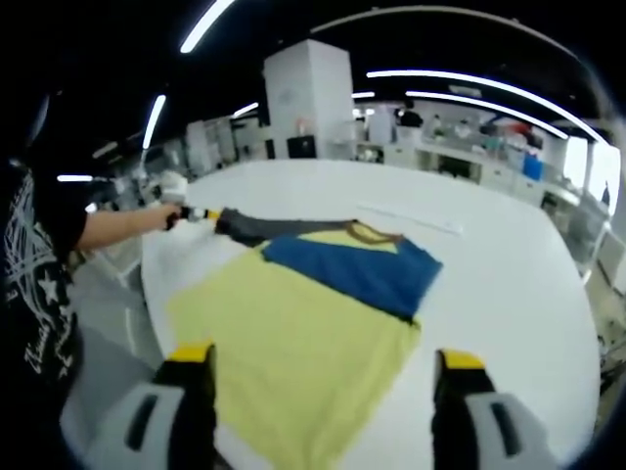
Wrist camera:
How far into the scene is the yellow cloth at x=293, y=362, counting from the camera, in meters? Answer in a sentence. In this image, the depth of the yellow cloth at x=293, y=362 is roughly 0.221 m.
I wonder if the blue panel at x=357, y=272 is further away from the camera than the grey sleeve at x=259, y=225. No.
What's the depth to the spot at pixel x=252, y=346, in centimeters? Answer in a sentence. Looking through the camera, the spot at pixel x=252, y=346 is about 24.5 cm away.
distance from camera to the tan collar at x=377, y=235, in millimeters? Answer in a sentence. From the lens, the tan collar at x=377, y=235 is about 432 mm away.
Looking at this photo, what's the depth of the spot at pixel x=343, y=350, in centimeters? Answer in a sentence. The distance between the lens and the spot at pixel x=343, y=350 is 22.7 cm.
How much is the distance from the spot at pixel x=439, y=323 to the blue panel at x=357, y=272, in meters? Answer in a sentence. The distance of the spot at pixel x=439, y=323 from the blue panel at x=357, y=272 is about 0.157 m.
